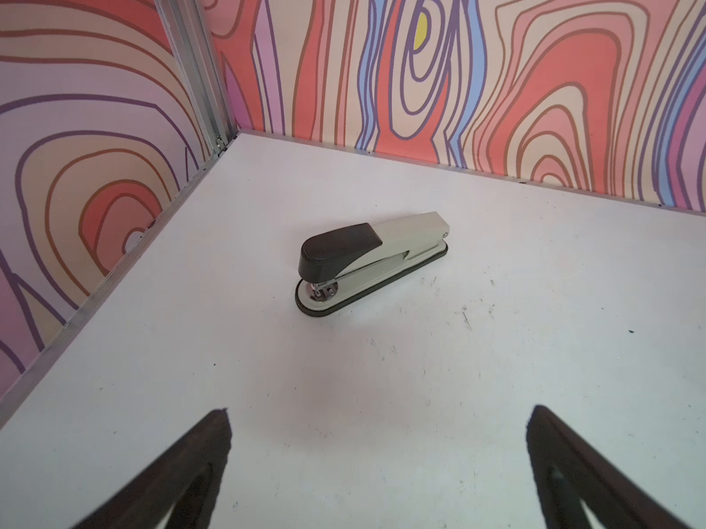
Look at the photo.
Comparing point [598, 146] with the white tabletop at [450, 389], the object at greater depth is point [598, 146].
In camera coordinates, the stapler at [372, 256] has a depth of 24.3 cm.
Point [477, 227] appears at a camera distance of 32.8 cm.
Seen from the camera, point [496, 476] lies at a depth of 19.2 cm.
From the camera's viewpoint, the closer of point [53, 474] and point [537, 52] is point [53, 474].
